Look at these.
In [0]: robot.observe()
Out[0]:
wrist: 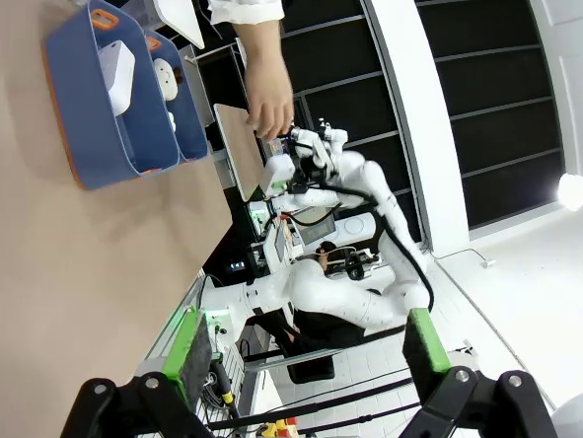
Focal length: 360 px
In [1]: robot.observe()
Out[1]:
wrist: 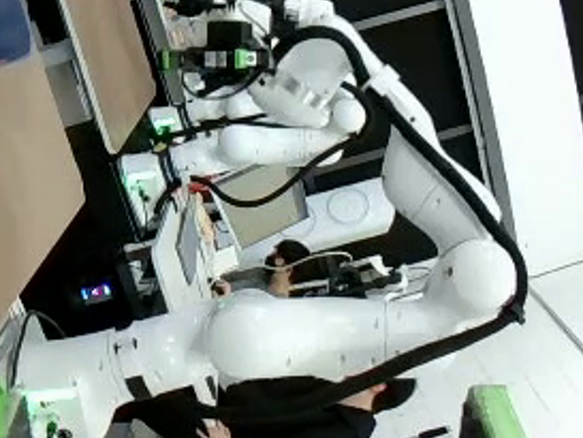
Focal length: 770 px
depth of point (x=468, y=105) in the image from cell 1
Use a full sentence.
The distance between the lens and point (x=468, y=105) in the image from cell 1 is 3.81 meters.
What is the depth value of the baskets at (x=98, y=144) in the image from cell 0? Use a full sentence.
The distance between the camera and the baskets at (x=98, y=144) in the image from cell 0 comes out to 0.41 meters.
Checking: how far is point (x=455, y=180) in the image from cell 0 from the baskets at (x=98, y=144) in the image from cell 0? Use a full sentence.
The estimated distance from the baskets at (x=98, y=144) in the image from cell 0 to point (x=455, y=180) in the image from cell 0 is 3.65 meters.
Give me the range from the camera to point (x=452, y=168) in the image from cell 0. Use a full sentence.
Point (x=452, y=168) in the image from cell 0 sits 3.45 meters from the camera.
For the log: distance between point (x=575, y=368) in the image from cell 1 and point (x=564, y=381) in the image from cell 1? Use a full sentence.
Point (x=575, y=368) in the image from cell 1 and point (x=564, y=381) in the image from cell 1 sit about 0.08 meters from each other.
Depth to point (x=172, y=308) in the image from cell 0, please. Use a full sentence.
The distance from the camera to point (x=172, y=308) in the image from cell 0 is 0.60 meters.
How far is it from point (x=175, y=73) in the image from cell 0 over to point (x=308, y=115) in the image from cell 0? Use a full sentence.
The actual distance between point (x=175, y=73) in the image from cell 0 and point (x=308, y=115) in the image from cell 0 is close to 3.01 meters.
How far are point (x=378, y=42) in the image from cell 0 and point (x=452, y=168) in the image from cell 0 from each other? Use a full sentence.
Measured point to point, point (x=378, y=42) in the image from cell 0 and point (x=452, y=168) in the image from cell 0 are 1.53 meters apart.
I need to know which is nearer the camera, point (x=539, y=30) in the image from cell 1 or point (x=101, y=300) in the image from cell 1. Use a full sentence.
Between point (x=101, y=300) in the image from cell 1 and point (x=539, y=30) in the image from cell 1, the nearer to the camera turns out to be point (x=101, y=300) in the image from cell 1.
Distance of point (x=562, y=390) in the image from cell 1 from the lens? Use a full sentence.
The range from the camera to point (x=562, y=390) in the image from cell 1 is 2.82 meters.
